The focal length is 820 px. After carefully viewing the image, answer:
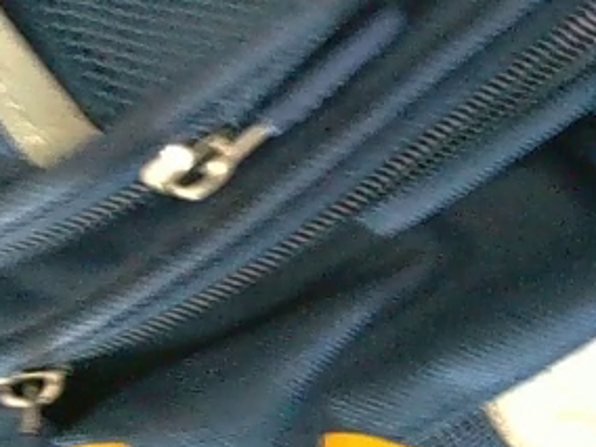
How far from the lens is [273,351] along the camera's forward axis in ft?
0.425

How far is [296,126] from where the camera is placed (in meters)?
0.113

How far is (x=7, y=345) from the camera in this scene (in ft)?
0.387

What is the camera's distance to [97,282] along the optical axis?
11.7cm

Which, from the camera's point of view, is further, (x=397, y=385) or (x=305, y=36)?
(x=397, y=385)

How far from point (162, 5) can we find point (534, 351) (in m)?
0.076

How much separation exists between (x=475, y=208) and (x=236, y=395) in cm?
4.9

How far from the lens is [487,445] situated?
0.188 meters

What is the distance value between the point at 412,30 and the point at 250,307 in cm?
4.9

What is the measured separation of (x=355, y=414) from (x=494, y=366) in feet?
0.074

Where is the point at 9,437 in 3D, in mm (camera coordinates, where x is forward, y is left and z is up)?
(131, 47, -35)

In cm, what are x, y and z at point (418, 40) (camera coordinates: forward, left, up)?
(11.1, -1.6, 2.5)

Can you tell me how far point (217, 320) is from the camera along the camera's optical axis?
0.130 metres

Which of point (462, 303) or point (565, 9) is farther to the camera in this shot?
point (462, 303)

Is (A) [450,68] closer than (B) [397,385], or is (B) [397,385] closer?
(A) [450,68]

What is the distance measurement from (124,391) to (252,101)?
54mm

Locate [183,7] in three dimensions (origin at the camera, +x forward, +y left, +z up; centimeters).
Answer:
(11.0, 1.6, 3.0)

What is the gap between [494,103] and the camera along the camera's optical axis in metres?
0.116

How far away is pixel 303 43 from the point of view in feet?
0.352

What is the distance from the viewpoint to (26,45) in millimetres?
112

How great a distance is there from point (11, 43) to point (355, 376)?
0.073 metres
